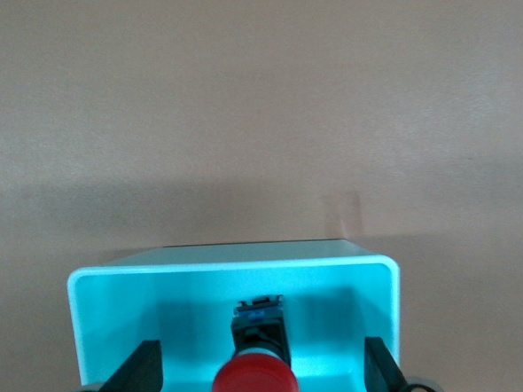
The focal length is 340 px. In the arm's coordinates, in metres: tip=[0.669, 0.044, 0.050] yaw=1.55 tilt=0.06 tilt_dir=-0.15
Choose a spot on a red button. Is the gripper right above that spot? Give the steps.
Red button: at (254, 391)
Going straight down, the gripper lands at: (264, 346)
Gap right in the image ~ -0.005 m
Gap up in the image ~ -0.014 m
Image right, in the arm's axes = (cos(yaw), sin(yaw)) = (cos(1.55), sin(1.55)) = (0.021, 1.000)
Image up, in the arm's axes = (-sin(yaw), cos(yaw)) = (-1.000, 0.021)
Move = gap right * image right + gap up * image up = -0.005 * (0.021, 1.000) + (-0.014) * (-1.000, 0.021) = (0.014, -0.005) m
Goal = tip + move = (0.669, 0.044) + (0.014, -0.005) = (0.683, 0.039) m
Length of the move = sqrt(0.014**2 + (-0.005)**2) = 0.015 m
Lined up (within 0.02 m)? 0.015 < 0.02, so yes
